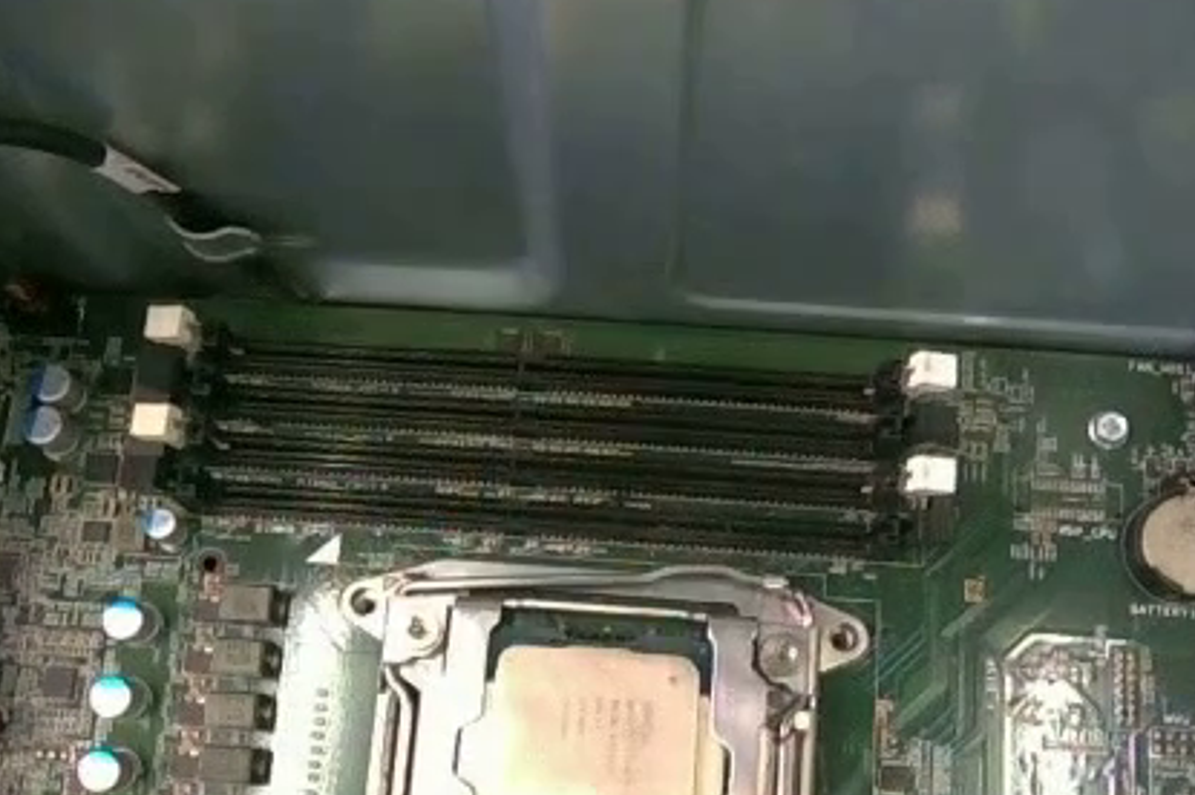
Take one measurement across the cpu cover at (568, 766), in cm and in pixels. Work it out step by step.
Real size ≈ 8.1 cm
Endpoints: (375, 759), (812, 776)
Size in the image = √((812 − 375)² + (776 − 759)²) = 437 px
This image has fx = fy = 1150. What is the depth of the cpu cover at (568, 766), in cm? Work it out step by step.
Depth = focal length × real size / size in the image = 1150 × 8.1 / 437 = 21.3 cm
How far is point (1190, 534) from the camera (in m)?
0.220
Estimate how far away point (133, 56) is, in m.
0.169
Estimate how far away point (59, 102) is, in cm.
18.2
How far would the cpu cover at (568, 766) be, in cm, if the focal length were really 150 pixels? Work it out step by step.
Depth = focal length × real size / size in the image = 150 × 8.1 / 437 = 2.8 cm
